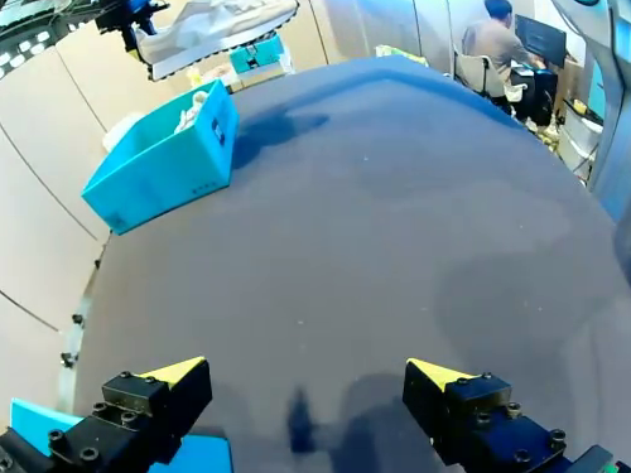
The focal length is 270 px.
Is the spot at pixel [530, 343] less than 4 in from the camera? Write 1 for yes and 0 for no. 0
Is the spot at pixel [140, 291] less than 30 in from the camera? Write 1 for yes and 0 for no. 1
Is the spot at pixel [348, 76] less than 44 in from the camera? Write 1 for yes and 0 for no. 1
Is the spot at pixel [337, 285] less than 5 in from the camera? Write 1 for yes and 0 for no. 0
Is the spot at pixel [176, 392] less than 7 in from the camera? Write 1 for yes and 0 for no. 1
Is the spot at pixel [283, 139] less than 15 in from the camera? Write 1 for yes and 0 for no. 0
